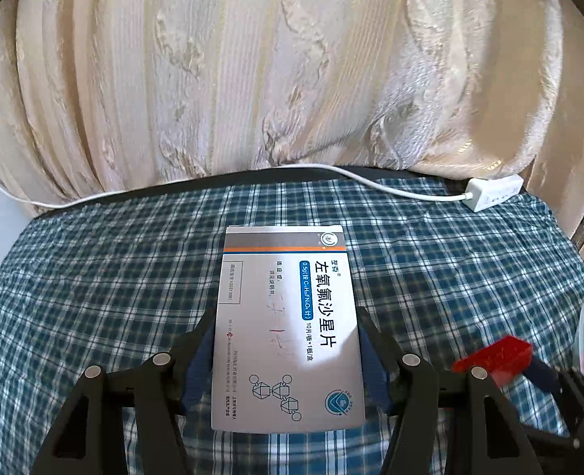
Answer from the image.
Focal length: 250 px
Give me the difference in range between the surface at (399,165) and the surface at (326,47), the first being farther. Measure in mm. Reply in plain English.
Measured from the camera, the surface at (399,165) sits behind the surface at (326,47) by 96 mm.
Answer this for the image: the surface at (323,245) closer to the camera than the surface at (479,264)? (Y/N)
Y
Depth-wise, the surface at (169,254) or the surface at (182,138): which comes first? Reply in plain English.
Of the surface at (169,254) and the surface at (182,138), the camera is closer to the surface at (169,254).
If I drew a straight line from the surface at (479,264) to the surface at (326,47), how long would it be in mm? Reply in plain English.
distance from the surface at (479,264) to the surface at (326,47) is roughly 330 mm
